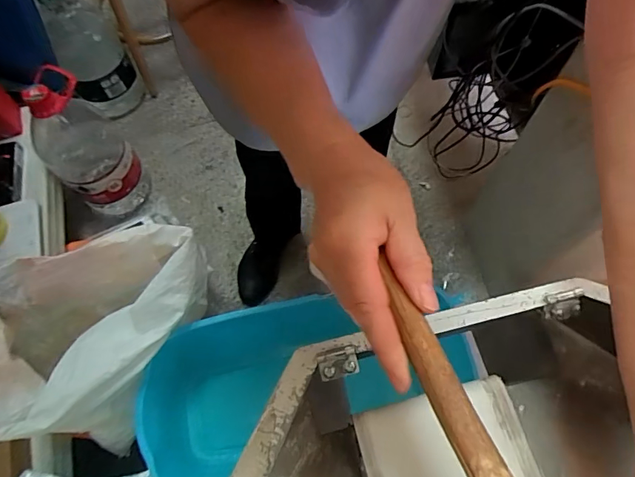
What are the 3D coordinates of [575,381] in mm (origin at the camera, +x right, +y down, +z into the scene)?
(210, 116, 357)

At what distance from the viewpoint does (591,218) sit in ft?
2.291

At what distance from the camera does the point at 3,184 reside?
0.851 metres

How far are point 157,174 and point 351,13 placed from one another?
753 mm

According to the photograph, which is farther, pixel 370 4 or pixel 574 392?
pixel 370 4

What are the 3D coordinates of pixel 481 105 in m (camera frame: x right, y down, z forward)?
(0.321, -0.260, 0.861)

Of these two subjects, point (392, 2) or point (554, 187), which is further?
point (554, 187)

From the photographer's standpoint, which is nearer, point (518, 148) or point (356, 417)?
point (356, 417)

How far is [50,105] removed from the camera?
0.816 m

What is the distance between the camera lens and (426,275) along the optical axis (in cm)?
22.9

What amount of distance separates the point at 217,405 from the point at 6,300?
411mm

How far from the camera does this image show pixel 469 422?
0.636 feet

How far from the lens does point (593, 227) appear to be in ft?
2.279

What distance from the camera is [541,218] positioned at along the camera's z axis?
76.7cm

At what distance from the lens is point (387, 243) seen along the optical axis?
0.773ft

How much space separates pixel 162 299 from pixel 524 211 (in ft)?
2.095

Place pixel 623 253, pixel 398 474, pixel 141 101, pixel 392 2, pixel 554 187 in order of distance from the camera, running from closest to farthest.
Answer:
1. pixel 623 253
2. pixel 398 474
3. pixel 392 2
4. pixel 554 187
5. pixel 141 101

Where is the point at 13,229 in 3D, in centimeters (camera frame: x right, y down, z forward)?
(-56.4, -1.7, 81.2)

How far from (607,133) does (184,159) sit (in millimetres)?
1066

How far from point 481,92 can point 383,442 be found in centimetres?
71.5

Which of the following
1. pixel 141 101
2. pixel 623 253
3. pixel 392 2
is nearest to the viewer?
pixel 623 253

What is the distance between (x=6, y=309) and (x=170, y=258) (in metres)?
0.231

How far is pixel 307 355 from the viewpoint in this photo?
294 mm
